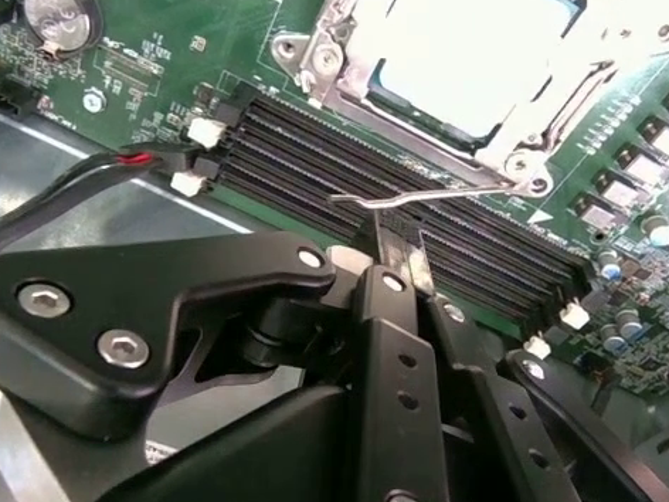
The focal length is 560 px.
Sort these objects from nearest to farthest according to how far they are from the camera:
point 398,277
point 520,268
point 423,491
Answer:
point 423,491
point 398,277
point 520,268

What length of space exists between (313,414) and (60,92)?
6.45 inches

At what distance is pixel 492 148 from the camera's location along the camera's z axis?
0.178m

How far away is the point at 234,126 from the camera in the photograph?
174mm

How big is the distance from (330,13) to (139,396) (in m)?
0.129

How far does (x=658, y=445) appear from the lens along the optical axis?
0.674 feet

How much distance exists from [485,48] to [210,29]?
0.272 feet

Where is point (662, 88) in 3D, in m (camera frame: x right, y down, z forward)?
(0.098, -0.048, 0.168)

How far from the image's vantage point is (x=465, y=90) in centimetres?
16.8

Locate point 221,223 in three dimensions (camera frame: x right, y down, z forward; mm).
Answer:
(-41, -10, 208)

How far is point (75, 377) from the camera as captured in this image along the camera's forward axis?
6.7 cm

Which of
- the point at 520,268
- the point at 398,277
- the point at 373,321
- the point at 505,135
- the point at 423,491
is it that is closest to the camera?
the point at 423,491

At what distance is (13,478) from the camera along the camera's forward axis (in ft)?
0.224

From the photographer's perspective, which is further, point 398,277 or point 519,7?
point 519,7

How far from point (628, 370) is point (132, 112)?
0.734 feet

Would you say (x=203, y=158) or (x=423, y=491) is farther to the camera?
(x=203, y=158)

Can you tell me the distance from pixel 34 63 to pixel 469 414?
17.9cm

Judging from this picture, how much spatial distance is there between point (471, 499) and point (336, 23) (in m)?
0.133

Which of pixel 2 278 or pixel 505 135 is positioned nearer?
pixel 2 278

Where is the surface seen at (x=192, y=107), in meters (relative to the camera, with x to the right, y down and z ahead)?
(-0.048, -0.048, 0.191)

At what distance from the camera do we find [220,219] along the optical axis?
0.208m

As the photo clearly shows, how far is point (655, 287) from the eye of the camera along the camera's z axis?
210 mm

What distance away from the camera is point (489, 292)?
0.710 feet
